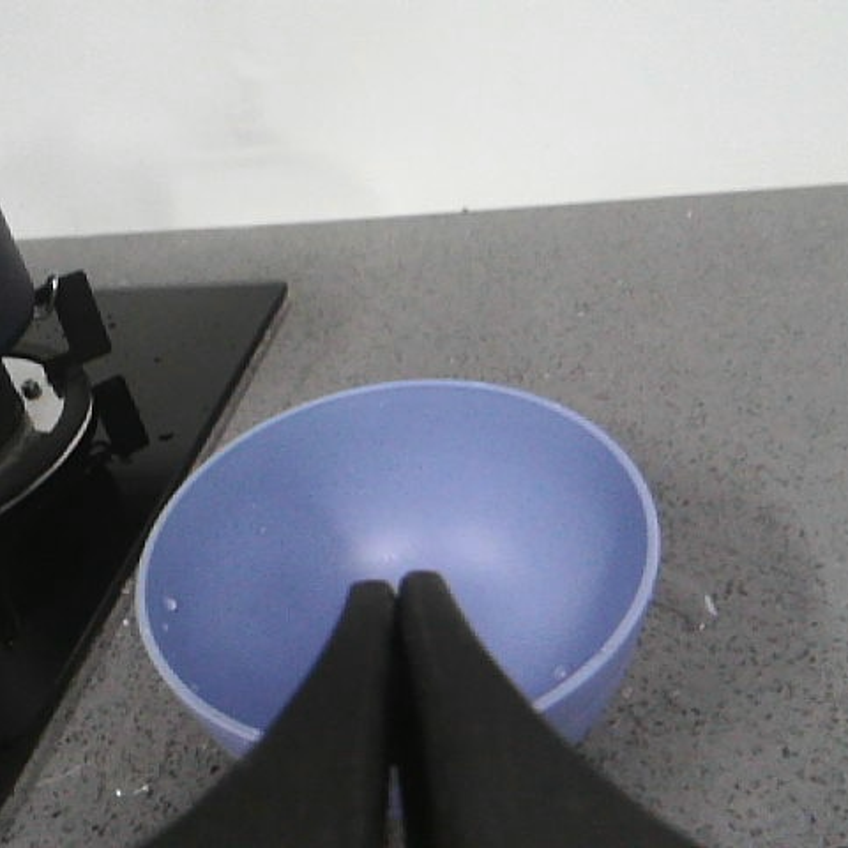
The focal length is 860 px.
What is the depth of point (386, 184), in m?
0.611
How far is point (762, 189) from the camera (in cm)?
55.8
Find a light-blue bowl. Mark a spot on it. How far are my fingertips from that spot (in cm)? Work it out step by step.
Where the fingertips would meet: at (405, 640), depth ≈ 11.7 cm
Light-blue bowl: at (483, 484), depth ≈ 31.2 cm
Ahead = object depth - fingertip depth = 31.2 - 11.7 = 19.5 cm
Right of the fingertips ≈ 2.9 cm
Down from the fingertips ≈ -0.3 cm
Total distance = sqrt(ahead^2 + right^2 + down^2) = sqrt(19.5^2 + 2.9^2 + (-0.3)^2) = 19.7 cm
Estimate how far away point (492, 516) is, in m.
0.311
